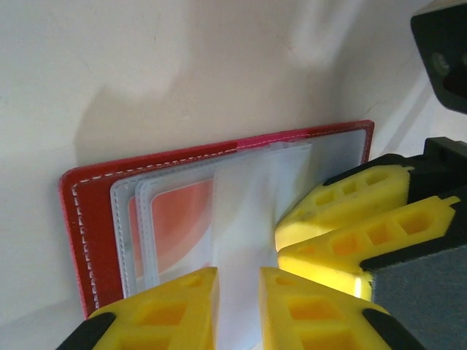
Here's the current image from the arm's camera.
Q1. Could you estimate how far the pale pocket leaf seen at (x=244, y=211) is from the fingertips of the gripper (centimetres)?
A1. Around 3.0 cm

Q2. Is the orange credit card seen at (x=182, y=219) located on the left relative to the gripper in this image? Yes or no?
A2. Yes

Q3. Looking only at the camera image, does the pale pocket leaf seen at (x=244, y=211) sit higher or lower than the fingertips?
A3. Higher

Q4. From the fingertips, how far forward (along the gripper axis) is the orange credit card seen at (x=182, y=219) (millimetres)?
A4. Around 11 mm

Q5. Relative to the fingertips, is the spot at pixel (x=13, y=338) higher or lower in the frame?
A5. Lower

